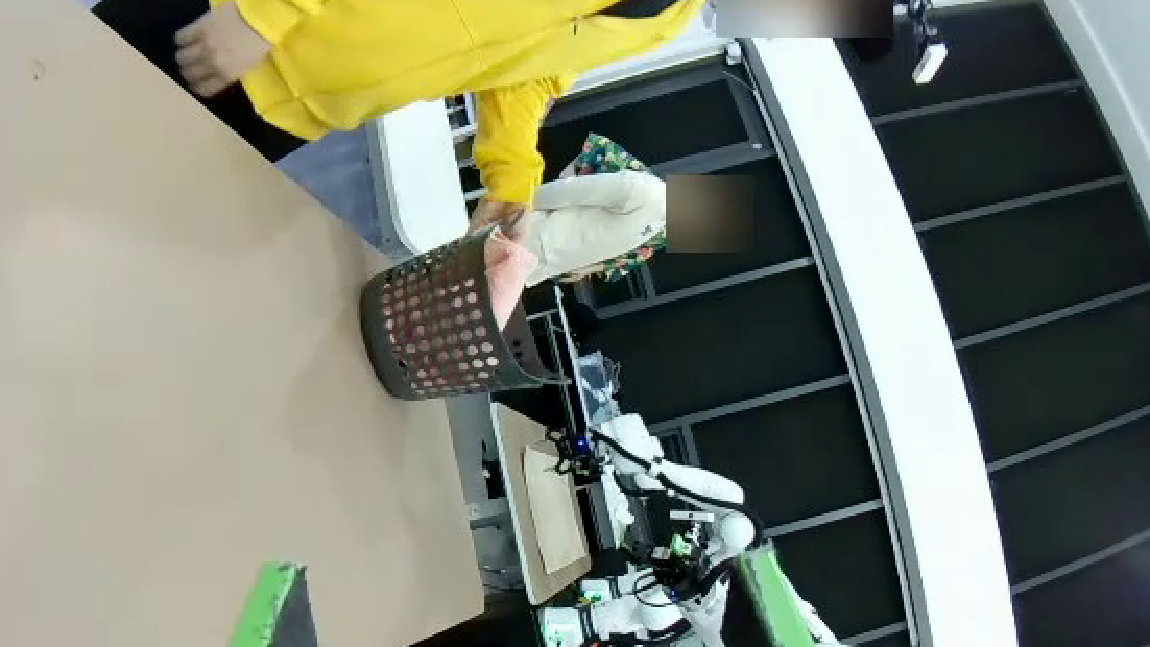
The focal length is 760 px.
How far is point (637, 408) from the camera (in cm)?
460.1
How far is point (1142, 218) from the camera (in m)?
3.541
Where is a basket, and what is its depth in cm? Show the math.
Position in the image: (435, 343)
Edges: (413, 260), (472, 392)
Size in the image = √((472 − 413)² + (392 − 260)²) = 145 px
Physical size ≈ 19.9 cm
Distance from the camera = focal length × physical size / size in the image = 760 × 19.9 / 145 = 104.3 cm
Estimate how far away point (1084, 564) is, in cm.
339.1
